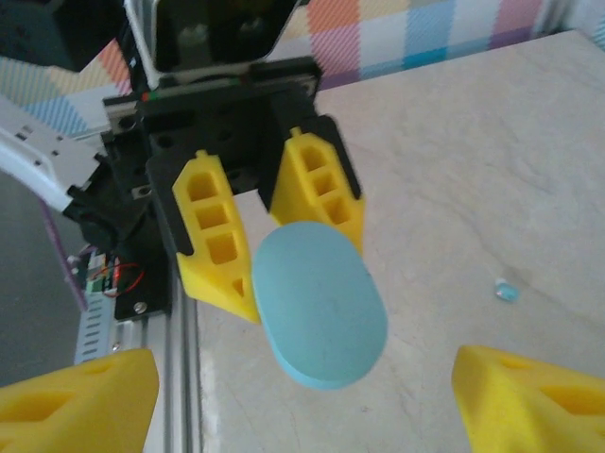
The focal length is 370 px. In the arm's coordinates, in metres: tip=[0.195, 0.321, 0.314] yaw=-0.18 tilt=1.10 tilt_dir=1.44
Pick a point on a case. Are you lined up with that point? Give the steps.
Case: pixel (319, 304)
Spot straight below the gripper: (311, 388)
Error right in the picture ≈ 0.004 m
Error up in the picture ≈ 0.025 m
Picture right, in the arm's axes = (cos(yaw), sin(yaw)) = (cos(-0.18), sin(-0.18)) = (0.984, -0.179)
Picture up, in the arm's axes = (-sin(yaw), cos(yaw)) = (0.179, 0.984)
Move = error right × picture right + error up × picture up = 0.004 × (0.984, -0.179) + 0.025 × (0.179, 0.984) = (0.008, 0.024) m
Target = tip + move = (0.195, 0.321) + (0.008, 0.024) = (0.203, 0.345) m
Length of the move = √(0.008² + 0.024²) = 0.025 m
Lined up (within 0.02 m)? 0.025 ≥ 0.02, so no
